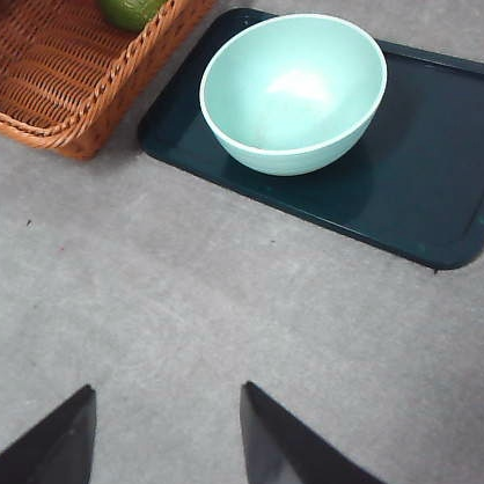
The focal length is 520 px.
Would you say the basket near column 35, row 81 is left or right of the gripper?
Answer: Left
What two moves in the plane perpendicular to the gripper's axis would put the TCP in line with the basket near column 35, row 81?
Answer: 12.1 cm to the left and 6.5 cm up
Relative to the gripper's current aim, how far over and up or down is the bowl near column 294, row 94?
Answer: 9.9 cm to the right and 5.7 cm up
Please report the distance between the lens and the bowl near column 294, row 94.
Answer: 40.1 cm
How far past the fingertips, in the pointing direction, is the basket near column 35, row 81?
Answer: 41.5 cm
